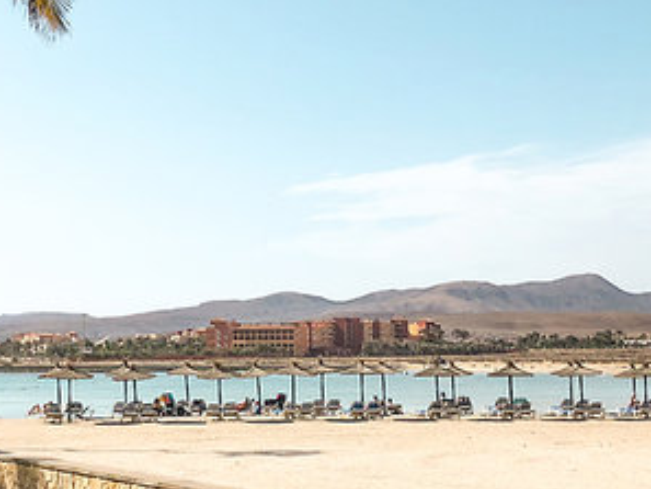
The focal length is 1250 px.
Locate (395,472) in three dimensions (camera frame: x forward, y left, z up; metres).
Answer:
(23.44, -1.23, -4.15)

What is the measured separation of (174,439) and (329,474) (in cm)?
1300

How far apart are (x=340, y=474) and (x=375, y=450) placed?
7.00 metres

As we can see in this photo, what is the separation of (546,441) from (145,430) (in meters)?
13.2

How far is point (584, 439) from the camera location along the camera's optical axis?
35.1m

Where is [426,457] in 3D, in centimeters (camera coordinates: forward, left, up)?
(2780, -212, -457)

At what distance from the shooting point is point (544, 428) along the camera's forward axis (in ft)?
133

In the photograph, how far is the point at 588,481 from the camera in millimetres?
22049

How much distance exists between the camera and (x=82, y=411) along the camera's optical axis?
47352 millimetres

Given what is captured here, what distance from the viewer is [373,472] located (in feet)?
76.7

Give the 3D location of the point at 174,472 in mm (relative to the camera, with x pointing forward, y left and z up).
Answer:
(23313, 2822, -4220)

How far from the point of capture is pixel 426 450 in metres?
30.1

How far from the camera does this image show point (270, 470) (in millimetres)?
24025

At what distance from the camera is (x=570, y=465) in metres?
25.7

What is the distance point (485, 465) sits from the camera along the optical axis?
997 inches
